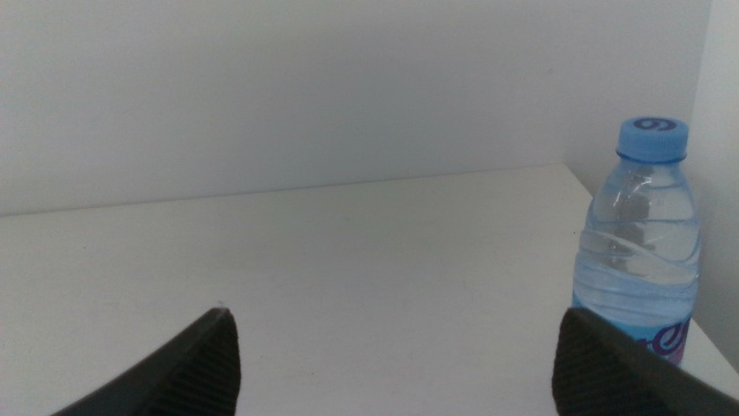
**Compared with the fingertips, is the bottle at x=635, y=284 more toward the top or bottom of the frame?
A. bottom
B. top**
B.

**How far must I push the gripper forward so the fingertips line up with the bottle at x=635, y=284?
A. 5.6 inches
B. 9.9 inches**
A.

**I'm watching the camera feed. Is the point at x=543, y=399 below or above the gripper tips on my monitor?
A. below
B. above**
A.

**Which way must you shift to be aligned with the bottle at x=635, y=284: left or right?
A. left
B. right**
B.

